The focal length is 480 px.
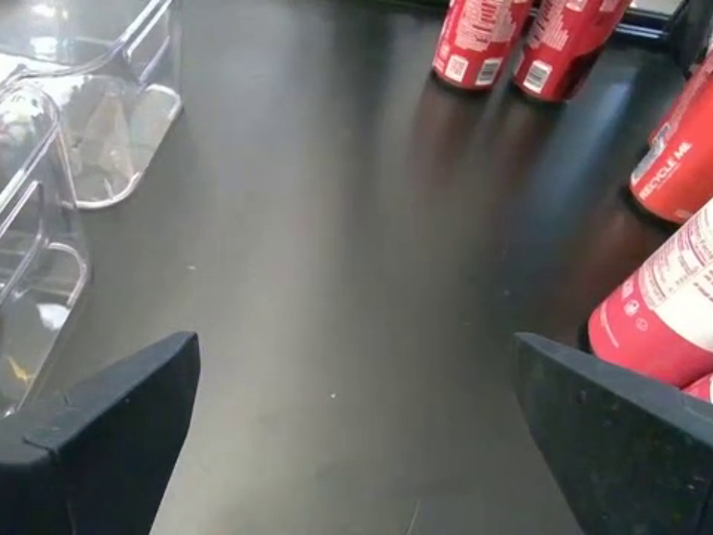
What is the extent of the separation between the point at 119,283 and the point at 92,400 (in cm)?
23.0

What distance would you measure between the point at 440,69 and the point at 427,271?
225mm

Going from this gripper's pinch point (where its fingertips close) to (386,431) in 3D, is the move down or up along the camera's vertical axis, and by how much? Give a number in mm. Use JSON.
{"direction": "down", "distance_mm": 64}

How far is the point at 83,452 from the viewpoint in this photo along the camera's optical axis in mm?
62

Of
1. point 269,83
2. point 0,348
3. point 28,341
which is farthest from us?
point 269,83

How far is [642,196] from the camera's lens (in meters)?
0.39

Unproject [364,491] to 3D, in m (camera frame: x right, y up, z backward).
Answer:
(0.004, -0.108, -0.230)

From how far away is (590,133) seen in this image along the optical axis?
0.44 metres

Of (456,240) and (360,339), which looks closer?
(360,339)

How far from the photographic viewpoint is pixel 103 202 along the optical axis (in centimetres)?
30.7

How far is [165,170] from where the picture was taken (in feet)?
1.10

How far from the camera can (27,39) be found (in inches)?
16.12

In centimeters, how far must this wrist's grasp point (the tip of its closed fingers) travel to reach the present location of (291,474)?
14.6

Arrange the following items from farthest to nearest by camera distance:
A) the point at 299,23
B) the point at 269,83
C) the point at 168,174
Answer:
the point at 299,23 → the point at 269,83 → the point at 168,174

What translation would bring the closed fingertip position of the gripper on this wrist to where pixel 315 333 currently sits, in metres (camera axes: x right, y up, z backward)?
(-0.025, -0.018, -0.167)

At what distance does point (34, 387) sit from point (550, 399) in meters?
0.25

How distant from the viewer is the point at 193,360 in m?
0.10

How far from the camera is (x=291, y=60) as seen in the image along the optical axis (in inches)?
17.49

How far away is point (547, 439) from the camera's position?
95mm

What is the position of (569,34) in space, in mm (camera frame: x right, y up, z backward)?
(173, 190, -408)

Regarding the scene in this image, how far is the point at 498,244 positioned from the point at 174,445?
11.44 inches

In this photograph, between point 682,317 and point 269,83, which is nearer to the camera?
point 682,317

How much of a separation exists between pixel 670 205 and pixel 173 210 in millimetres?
355

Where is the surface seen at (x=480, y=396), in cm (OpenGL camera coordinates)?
(6.8, -7.1, -27.1)

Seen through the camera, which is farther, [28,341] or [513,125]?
[513,125]

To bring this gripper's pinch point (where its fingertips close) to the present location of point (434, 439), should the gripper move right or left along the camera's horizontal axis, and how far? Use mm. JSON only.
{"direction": "right", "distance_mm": 39}

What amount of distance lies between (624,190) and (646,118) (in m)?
0.12
